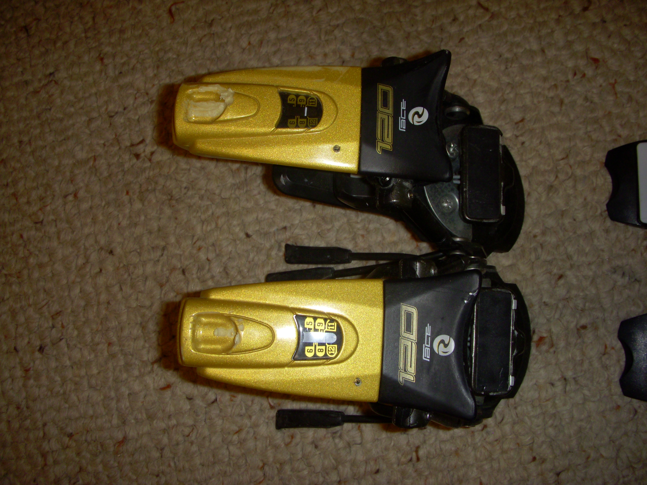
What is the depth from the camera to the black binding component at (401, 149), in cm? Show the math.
Opposite edges: (271, 177), (521, 177)
True size parallel to the image plane: about 15.3 cm
Apparent size = 521 - 271 = 250 px
Focal length: about 710 px
Distance from the camera = focal length * true size / apparent size = 710 * 15.3 / 250 = 43.5 cm
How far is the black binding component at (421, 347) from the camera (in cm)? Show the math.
Opposite edges: (266, 280), (503, 280)
True size parallel to the image plane: about 13.5 cm
Apparent size = 503 - 266 = 237 px
Distance from the camera = focal length * true size / apparent size = 710 * 13.5 / 237 = 40.4 cm
